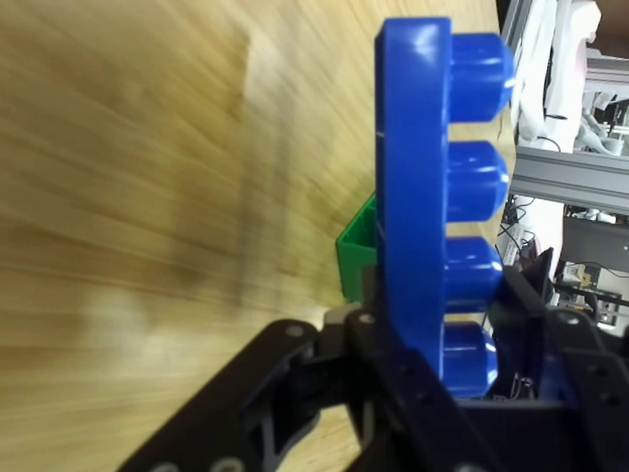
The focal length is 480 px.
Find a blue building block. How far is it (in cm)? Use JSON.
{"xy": [443, 71], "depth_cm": 12.5}
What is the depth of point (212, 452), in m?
0.082
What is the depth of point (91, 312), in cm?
10.8
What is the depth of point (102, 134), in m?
0.101
